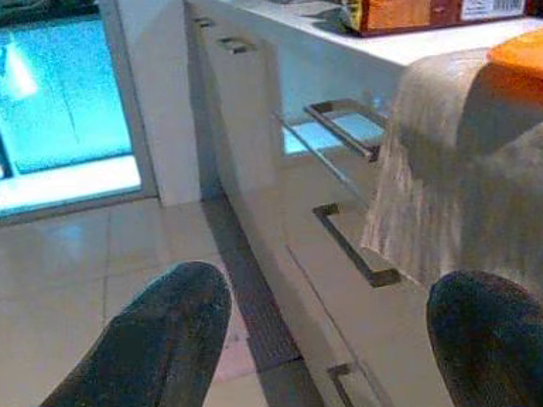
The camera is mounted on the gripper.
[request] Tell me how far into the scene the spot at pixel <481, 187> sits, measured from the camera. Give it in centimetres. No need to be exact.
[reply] 32 centimetres.
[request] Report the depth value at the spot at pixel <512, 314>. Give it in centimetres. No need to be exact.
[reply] 8 centimetres.
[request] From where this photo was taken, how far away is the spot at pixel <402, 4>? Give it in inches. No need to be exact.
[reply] 22 inches.
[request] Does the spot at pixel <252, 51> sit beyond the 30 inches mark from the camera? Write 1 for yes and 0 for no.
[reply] 1
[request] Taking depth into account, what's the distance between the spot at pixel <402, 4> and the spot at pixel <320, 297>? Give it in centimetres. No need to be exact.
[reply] 48 centimetres.
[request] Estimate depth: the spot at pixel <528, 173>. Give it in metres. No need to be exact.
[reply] 0.28 metres.
